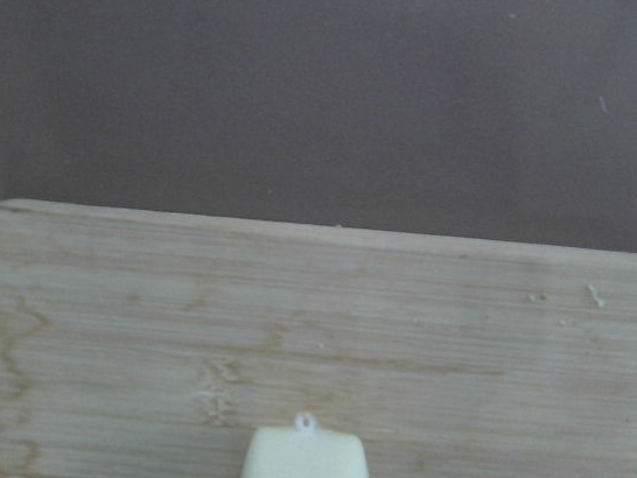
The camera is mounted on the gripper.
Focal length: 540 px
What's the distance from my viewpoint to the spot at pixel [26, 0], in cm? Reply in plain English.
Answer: The distance from the camera to the spot at pixel [26, 0] is 16.7 cm.
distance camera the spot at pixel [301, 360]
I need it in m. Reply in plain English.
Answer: The distance from the camera to the spot at pixel [301, 360] is 0.164 m.
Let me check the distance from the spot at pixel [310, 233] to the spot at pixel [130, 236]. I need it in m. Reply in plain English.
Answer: The 3D distance between the spot at pixel [310, 233] and the spot at pixel [130, 236] comes to 0.053 m.
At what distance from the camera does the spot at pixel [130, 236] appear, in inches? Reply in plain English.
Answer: From where the picture was taken, the spot at pixel [130, 236] is about 6.3 in away.
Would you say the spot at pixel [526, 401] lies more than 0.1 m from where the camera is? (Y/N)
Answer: Y.
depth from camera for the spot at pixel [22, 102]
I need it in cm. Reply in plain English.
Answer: From the viewpoint of this photo, the spot at pixel [22, 102] is 17.1 cm away.
